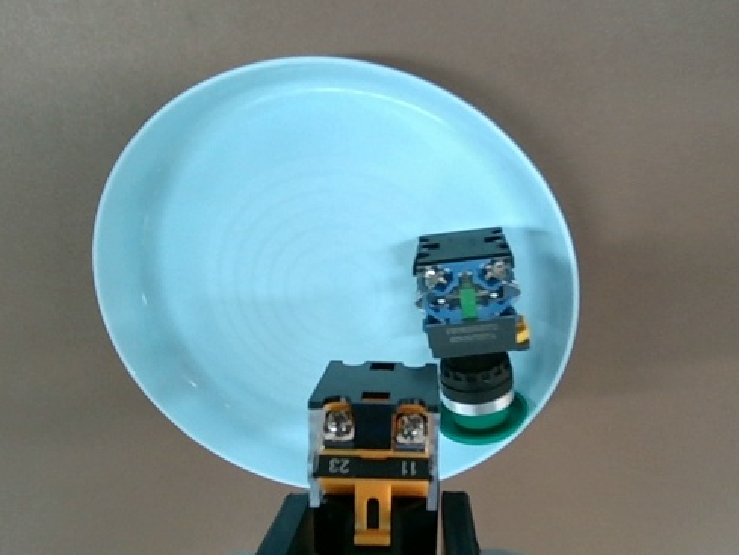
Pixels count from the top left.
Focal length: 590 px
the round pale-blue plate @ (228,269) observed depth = 24 cm.
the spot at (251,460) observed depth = 27 cm.
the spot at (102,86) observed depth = 22 cm.
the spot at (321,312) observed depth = 24 cm.
